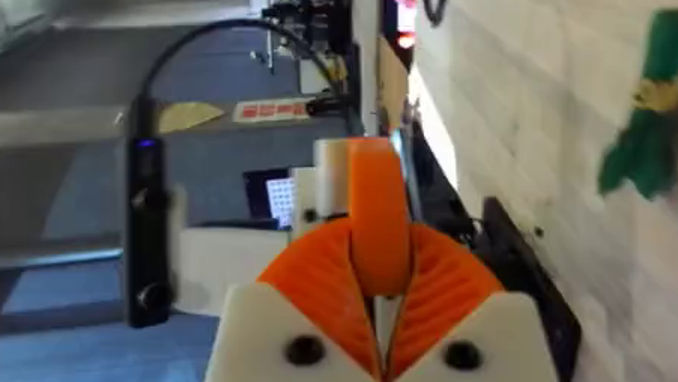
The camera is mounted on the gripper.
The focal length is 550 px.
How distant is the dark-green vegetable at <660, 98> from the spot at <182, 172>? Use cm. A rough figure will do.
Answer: Approximately 332 cm.
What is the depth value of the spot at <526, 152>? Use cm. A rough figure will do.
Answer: Approximately 46 cm.
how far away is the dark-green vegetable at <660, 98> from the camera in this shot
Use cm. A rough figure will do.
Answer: Approximately 25 cm.
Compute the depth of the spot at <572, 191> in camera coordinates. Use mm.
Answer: Approximately 380 mm.
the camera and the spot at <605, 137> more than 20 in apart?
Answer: No.
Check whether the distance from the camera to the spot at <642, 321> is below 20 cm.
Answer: No.
